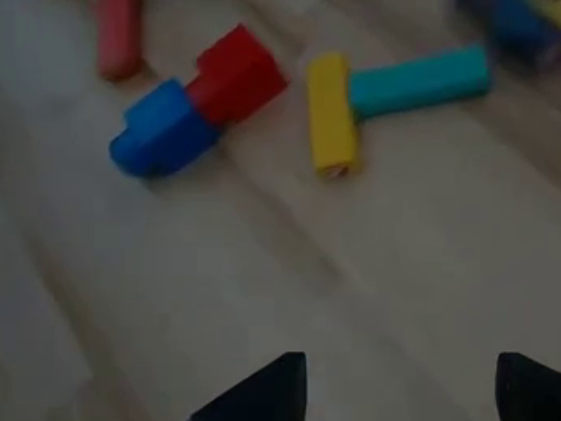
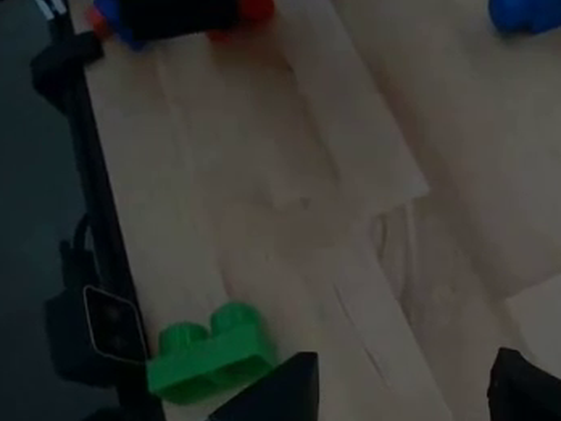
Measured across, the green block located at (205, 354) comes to 4 cm.
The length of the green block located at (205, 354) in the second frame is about 7 cm.
